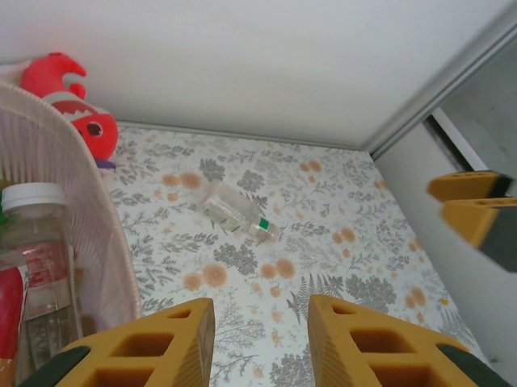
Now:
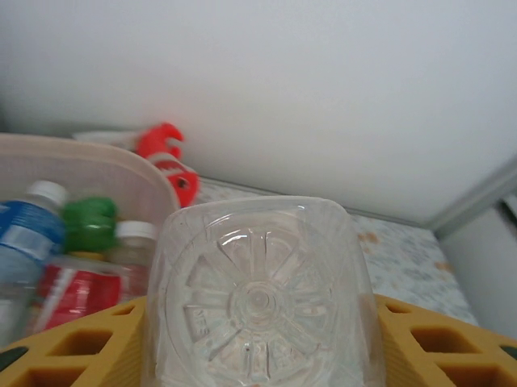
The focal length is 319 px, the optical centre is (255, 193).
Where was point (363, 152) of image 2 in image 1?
[300, 75]
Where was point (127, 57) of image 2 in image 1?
out of view
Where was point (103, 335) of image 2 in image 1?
on the gripper
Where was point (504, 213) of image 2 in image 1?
[430, 126]
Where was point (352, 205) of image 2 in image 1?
[292, 135]
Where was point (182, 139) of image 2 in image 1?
[84, 74]
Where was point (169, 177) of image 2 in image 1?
[74, 122]
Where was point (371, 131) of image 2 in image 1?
[308, 48]
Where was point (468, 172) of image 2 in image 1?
[400, 89]
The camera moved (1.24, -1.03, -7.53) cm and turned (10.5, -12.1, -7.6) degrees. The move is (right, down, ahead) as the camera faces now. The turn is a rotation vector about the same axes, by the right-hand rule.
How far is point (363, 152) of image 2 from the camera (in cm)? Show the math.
Match in image 1: (300, 75)
Lens distortion: small
Without the rotation = (300, 75) rotated by (-10.5, 12.1, 7.6) degrees = (380, 145)
Shift in x = 380 − 363 = 17 px
Pixels from centre = 380 − 255 = 125 px
Depth = (focal length × move right − pixels from centre × move ahead) ÷ shift = (319 × 1.24 − 125 × (-7.53)) ÷ 17 = (395.56 − (-941.25)) ÷ 17 = 1336.81 ÷ 17 = 78.6 cm
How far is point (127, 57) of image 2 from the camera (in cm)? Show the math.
Match in image 1: out of view, so can't triangulate
Depth ≈ 57.8 cm
